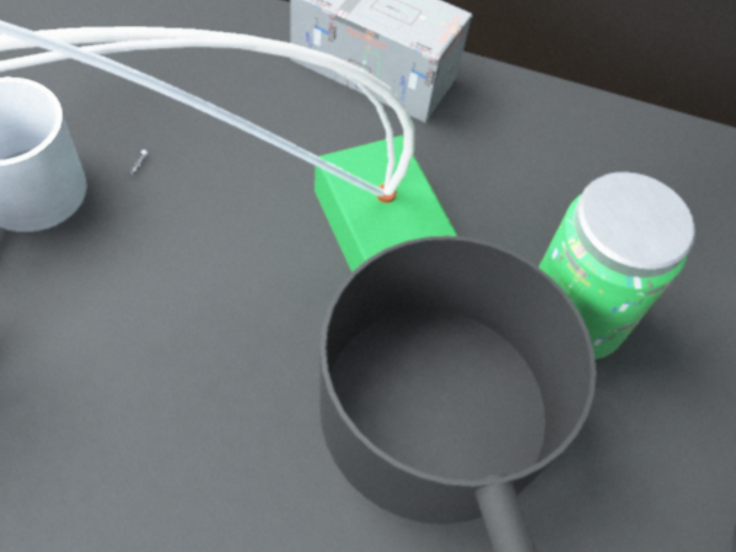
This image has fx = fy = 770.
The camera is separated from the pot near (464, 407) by 55.0 centimetres.
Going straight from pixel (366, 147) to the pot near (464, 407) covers 21.7 centimetres.
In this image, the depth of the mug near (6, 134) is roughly 61.7 centimetres.
